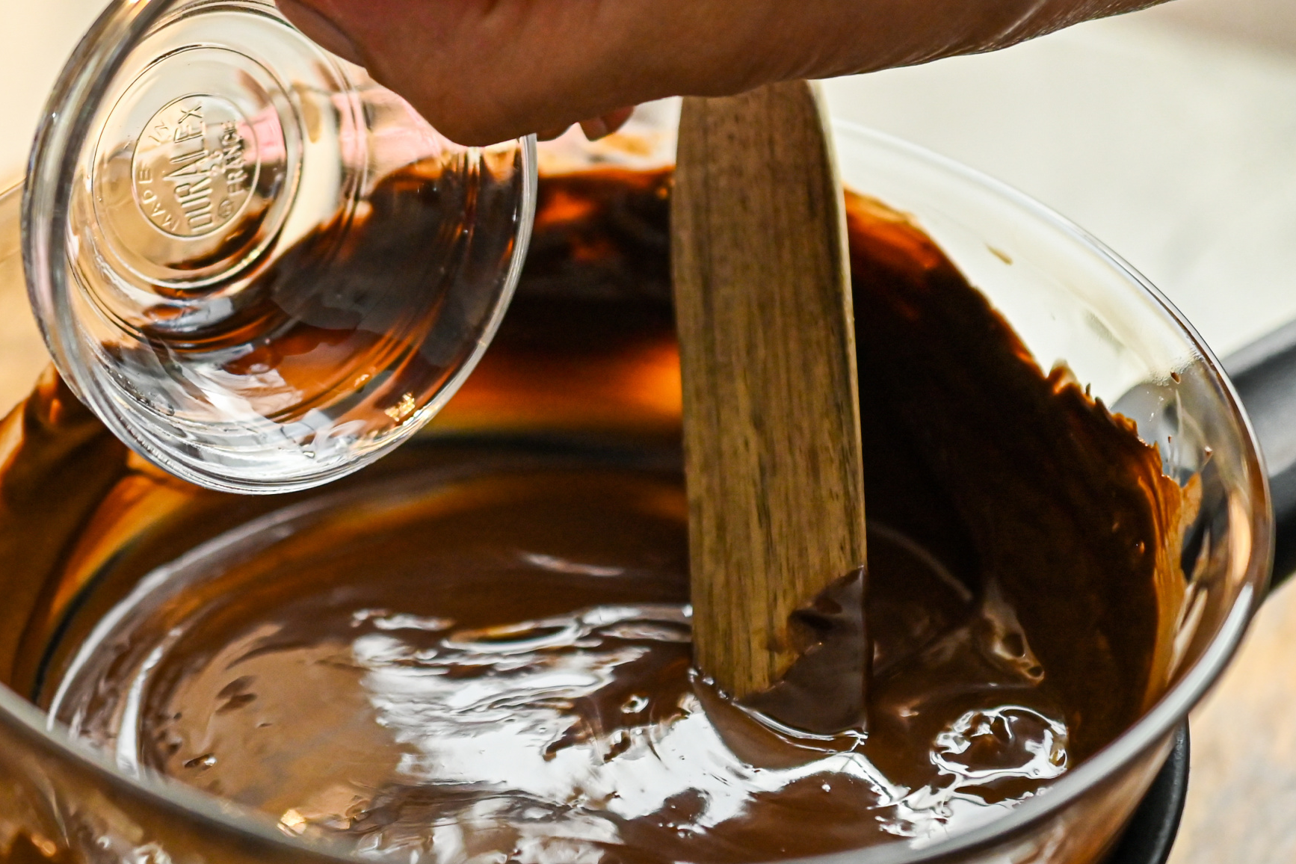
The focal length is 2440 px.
I want to know how far the wooden spatula is from the camera.
33.5 centimeters.
I want to know how far the melted chocolate is from the camera.
37.9 centimeters.
